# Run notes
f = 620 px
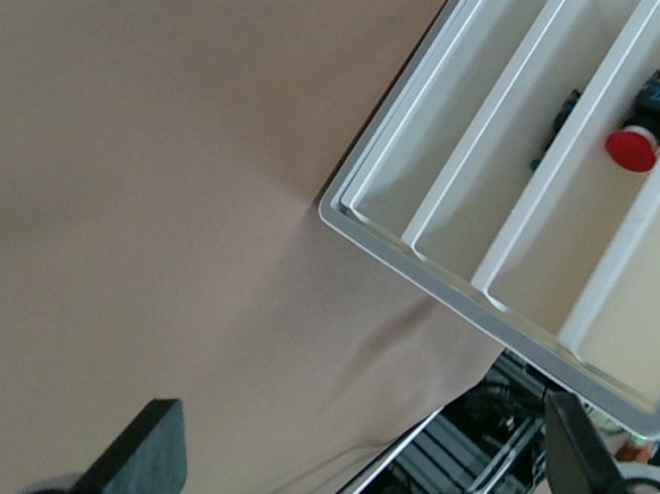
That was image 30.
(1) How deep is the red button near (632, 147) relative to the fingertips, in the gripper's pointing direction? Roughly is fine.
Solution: 28 cm
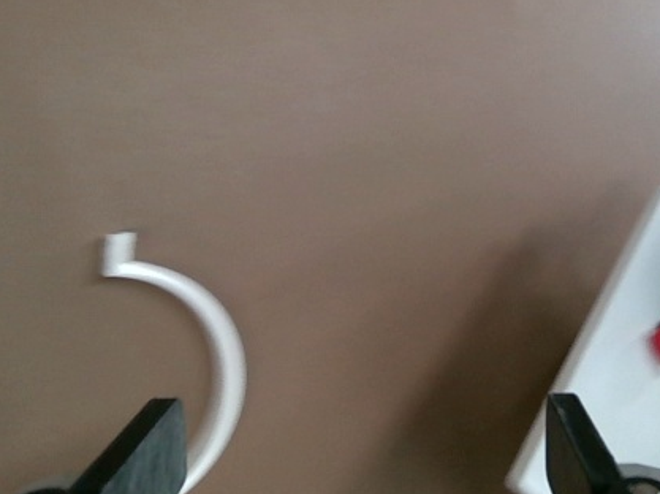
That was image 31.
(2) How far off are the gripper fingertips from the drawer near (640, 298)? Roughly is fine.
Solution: 33 cm
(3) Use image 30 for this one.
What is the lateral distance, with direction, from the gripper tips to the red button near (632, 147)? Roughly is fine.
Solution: Right: 17 cm
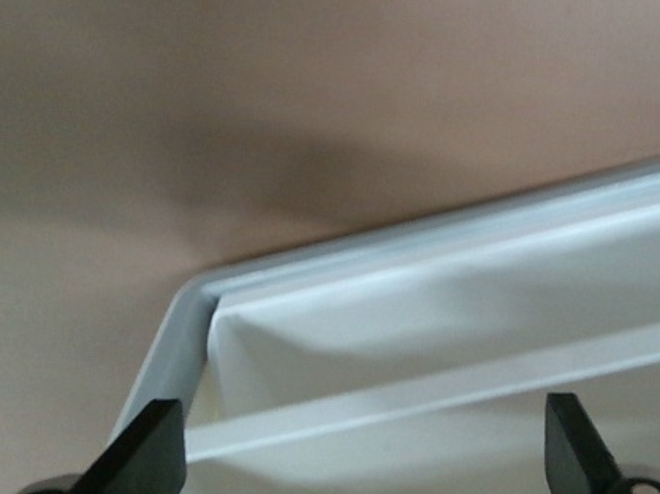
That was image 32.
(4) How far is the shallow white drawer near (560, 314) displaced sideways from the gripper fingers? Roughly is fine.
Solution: Right: 7 cm
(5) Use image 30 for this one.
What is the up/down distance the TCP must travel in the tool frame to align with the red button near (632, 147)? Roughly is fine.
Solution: Up: 6 cm
